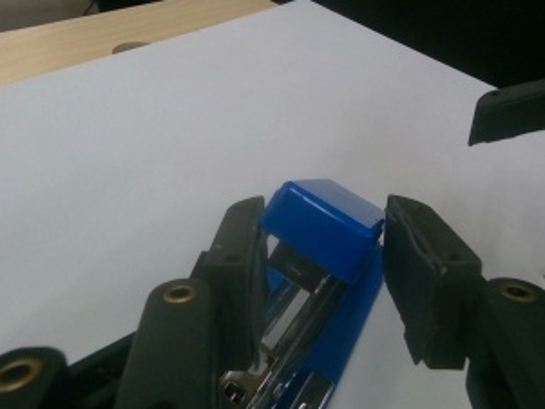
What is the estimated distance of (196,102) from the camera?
284mm

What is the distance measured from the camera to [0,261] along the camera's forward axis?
0.169 m

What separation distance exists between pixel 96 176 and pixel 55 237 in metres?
0.044

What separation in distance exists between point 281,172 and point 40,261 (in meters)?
0.139

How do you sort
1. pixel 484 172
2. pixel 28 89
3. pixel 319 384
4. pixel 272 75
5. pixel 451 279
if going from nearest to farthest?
pixel 451 279 → pixel 319 384 → pixel 28 89 → pixel 484 172 → pixel 272 75

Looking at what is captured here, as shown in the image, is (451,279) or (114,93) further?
(114,93)

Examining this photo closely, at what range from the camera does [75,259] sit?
17.7 cm

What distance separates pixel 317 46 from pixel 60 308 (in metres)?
0.346

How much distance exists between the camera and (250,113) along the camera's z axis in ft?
0.950

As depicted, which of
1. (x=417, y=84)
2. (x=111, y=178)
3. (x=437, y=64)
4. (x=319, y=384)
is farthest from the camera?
(x=437, y=64)

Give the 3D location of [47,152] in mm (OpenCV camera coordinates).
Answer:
(-122, -28, 218)

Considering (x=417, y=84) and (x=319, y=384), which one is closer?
(x=319, y=384)

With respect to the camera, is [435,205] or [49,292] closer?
[49,292]

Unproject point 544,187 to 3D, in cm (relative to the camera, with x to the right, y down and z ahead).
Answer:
(22.3, -1.4, 31.2)

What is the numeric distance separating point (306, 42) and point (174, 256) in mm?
301

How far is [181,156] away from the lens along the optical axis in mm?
240

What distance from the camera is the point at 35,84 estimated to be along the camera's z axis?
10.18 inches

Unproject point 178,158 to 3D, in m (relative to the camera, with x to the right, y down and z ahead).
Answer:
(-0.056, -0.028, 0.238)

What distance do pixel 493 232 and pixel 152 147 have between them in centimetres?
22.6

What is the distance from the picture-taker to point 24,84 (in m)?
0.256

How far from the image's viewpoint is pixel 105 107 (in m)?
0.258

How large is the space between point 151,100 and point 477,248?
0.776 ft

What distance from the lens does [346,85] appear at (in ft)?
1.170
